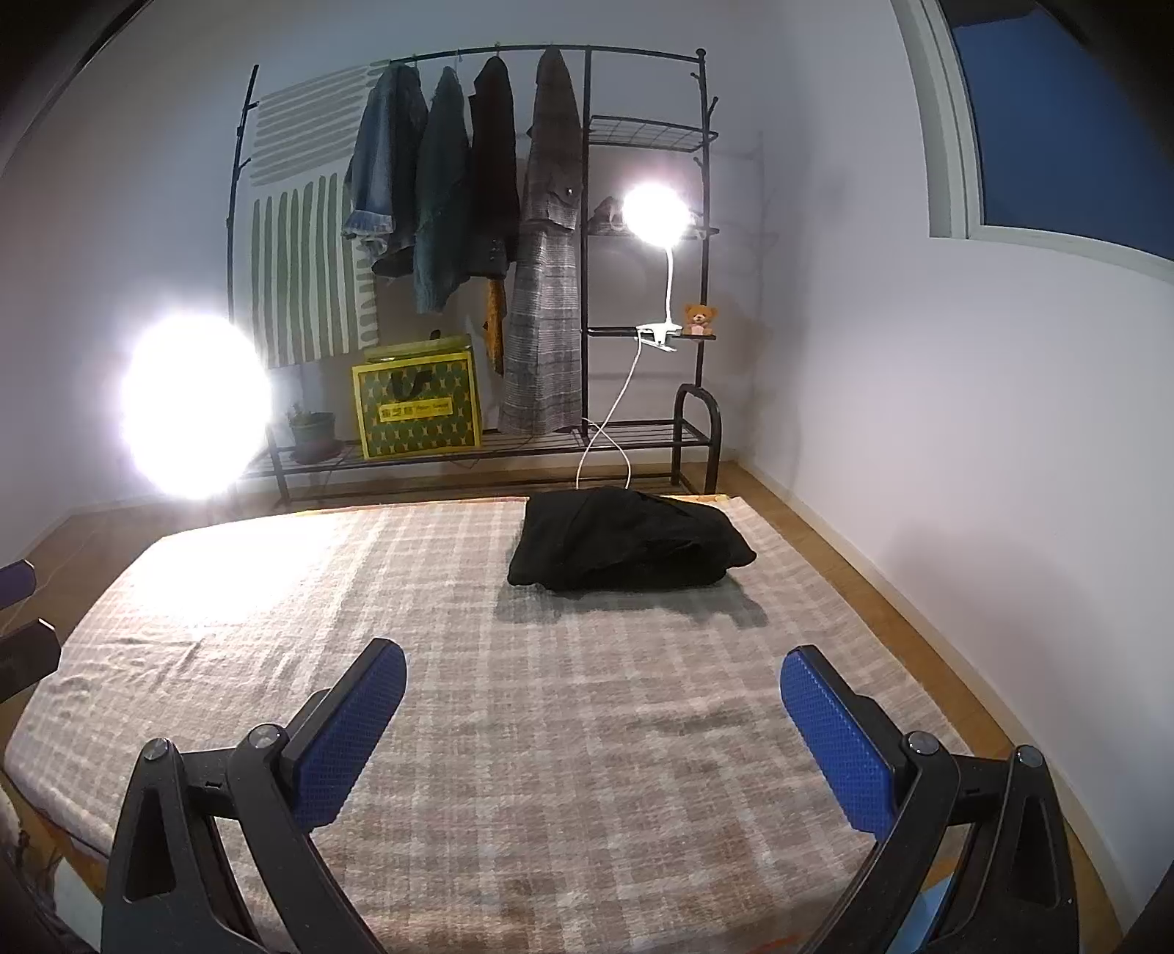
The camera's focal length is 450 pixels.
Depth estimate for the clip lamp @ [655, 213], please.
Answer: About 91.2 cm.
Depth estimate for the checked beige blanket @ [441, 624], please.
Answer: About 46.2 cm.
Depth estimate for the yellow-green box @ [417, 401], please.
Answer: About 111.3 cm.
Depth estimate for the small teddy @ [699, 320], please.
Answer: About 120.8 cm.
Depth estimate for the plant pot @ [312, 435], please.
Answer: About 116.3 cm.
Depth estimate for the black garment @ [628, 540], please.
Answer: About 53.7 cm.
